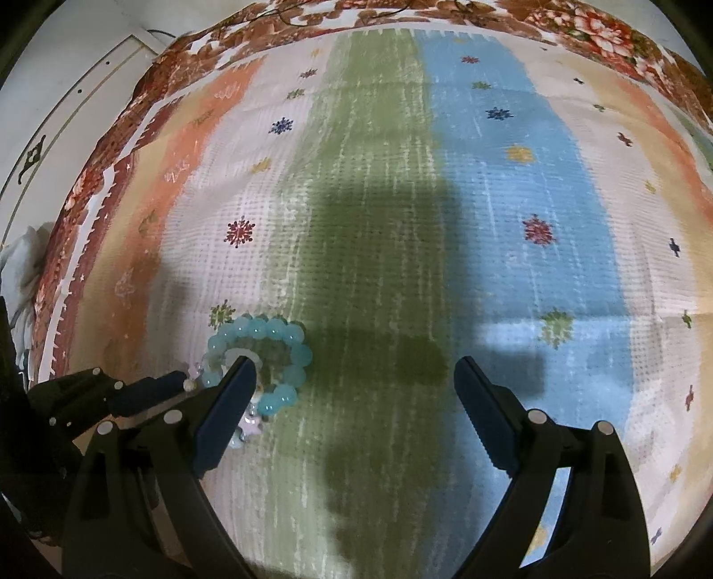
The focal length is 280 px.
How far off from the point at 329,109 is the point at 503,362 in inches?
9.23

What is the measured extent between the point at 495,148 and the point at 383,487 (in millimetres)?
219

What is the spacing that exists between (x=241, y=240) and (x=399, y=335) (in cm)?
12.0

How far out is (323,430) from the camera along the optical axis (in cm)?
12.2

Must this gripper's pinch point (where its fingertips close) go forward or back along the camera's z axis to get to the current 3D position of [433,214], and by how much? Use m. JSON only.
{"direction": "forward", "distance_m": 0.021}

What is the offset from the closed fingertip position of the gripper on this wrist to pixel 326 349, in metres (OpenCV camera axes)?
(-0.016, -0.005, 0.007)

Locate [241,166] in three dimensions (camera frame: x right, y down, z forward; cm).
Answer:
(-9.7, -10.3, 20.0)

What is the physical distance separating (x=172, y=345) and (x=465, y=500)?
0.20 m

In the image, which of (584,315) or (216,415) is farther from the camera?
(584,315)

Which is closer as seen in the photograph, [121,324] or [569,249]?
[569,249]

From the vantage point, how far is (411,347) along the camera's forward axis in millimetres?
129

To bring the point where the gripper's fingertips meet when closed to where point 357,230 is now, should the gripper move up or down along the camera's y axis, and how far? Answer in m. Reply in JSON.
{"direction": "up", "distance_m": 0.070}

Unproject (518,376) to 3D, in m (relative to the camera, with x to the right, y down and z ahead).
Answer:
(0.079, 0.043, 0.111)

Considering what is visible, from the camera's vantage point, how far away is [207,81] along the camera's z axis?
1.078 feet

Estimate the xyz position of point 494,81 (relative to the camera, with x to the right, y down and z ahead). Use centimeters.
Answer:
(13.7, -20.5, 18.7)

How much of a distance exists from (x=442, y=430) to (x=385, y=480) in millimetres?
37

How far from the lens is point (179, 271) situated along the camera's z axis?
6.92 inches

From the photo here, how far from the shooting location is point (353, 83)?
21.6 centimetres

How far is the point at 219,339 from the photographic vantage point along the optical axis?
14.7 cm

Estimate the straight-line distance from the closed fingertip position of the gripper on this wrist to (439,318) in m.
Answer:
0.04

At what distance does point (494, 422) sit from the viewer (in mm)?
73

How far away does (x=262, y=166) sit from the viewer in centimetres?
19.3

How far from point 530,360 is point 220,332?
0.562ft

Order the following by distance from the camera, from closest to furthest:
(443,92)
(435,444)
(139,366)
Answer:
(435,444), (139,366), (443,92)

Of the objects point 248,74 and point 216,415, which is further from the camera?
point 248,74

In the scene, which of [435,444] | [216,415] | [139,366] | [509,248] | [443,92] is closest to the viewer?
[216,415]

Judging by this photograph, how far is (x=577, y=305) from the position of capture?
0.11m
